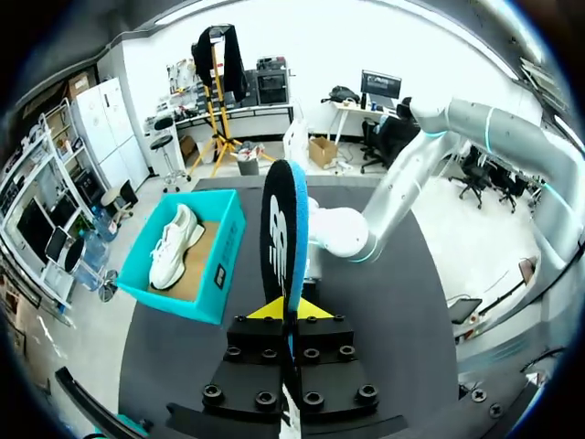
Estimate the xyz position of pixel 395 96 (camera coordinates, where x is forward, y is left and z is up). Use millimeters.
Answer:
(2038, -1504, 1843)

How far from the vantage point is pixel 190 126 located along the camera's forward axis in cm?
261.7

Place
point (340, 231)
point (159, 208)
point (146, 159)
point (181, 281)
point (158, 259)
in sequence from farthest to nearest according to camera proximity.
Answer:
point (146, 159), point (159, 208), point (181, 281), point (158, 259), point (340, 231)

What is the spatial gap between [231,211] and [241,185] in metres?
0.33

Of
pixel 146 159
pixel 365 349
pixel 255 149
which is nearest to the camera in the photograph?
pixel 365 349

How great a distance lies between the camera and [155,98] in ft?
7.05

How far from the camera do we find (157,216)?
55.7 cm

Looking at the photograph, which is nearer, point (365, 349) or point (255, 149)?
point (365, 349)

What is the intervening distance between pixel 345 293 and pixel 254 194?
1.710 feet

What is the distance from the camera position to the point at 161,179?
2448 mm

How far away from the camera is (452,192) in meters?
2.00

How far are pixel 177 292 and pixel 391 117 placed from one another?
6.403 ft

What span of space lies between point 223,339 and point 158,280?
0.830ft

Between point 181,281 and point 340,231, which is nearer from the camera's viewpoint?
point 340,231

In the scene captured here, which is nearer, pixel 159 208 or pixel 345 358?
pixel 345 358

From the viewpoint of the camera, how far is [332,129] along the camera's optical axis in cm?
266.2

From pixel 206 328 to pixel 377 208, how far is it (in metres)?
0.52

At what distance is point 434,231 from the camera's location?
1569 mm

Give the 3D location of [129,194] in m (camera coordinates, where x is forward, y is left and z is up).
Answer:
(1.978, 2.264, 0.417)

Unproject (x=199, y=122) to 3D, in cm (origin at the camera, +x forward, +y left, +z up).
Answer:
(257.4, 148.6, 165.9)

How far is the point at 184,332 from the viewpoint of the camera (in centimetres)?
40.5

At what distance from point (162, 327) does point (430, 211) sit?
7.864 feet

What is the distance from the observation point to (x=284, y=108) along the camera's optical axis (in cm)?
227.5
